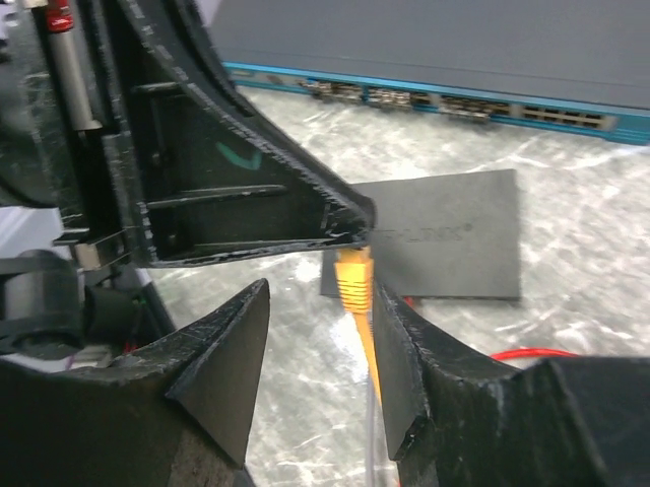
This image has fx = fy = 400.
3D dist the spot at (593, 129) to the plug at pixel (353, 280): 0.26 meters.
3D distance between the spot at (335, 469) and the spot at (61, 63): 0.33 meters.
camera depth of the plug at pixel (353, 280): 0.16 meters.
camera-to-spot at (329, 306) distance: 0.36 meters.
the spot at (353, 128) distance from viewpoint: 0.40 meters.
